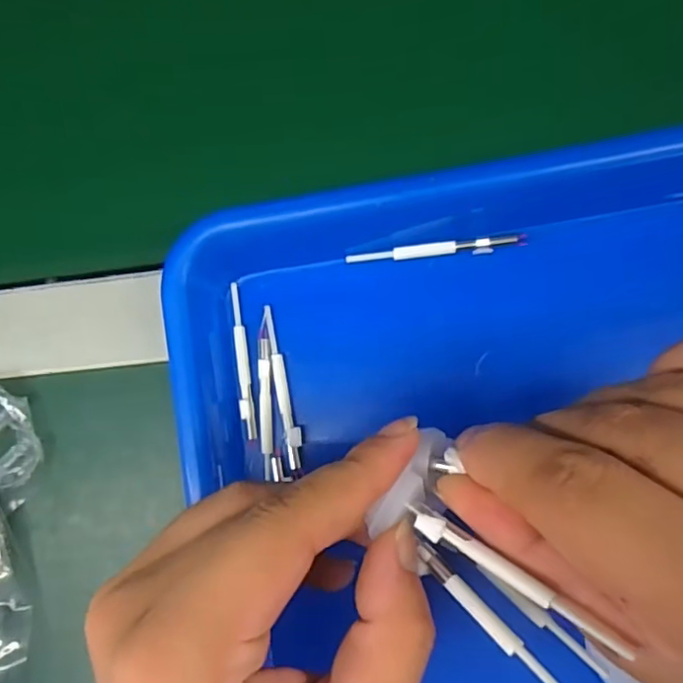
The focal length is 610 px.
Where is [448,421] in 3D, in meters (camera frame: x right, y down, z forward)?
(0.043, 0.034, 0.248)

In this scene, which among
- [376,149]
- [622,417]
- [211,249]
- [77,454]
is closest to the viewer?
[622,417]

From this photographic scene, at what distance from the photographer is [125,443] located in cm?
26.7

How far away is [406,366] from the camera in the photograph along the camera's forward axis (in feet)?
0.829

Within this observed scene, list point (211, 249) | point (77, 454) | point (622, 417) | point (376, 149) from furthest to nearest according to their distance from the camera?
point (376, 149) > point (77, 454) > point (211, 249) > point (622, 417)

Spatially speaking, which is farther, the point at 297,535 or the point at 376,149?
the point at 376,149

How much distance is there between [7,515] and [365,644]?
18.7 cm

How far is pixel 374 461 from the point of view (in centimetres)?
16.0

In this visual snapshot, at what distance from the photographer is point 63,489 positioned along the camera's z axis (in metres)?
0.262

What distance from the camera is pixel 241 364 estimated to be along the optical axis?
0.252 m

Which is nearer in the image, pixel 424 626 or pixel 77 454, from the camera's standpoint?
pixel 424 626

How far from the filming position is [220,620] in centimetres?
13.1

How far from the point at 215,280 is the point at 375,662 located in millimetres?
155

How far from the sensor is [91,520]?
0.258 m

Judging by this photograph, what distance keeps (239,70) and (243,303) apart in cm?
61.3

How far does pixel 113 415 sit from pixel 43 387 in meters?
0.034

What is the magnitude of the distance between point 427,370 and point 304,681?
134 mm

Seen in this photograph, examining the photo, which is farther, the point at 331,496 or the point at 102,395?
the point at 102,395

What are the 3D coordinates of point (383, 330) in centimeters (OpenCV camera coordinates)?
(1.6, -0.3, 25.5)

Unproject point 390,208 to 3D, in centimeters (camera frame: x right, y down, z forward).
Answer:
(1.9, -5.2, 25.7)

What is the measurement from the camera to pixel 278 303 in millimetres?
257

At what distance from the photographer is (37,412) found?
0.868 ft

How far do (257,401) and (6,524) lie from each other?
5.00 inches
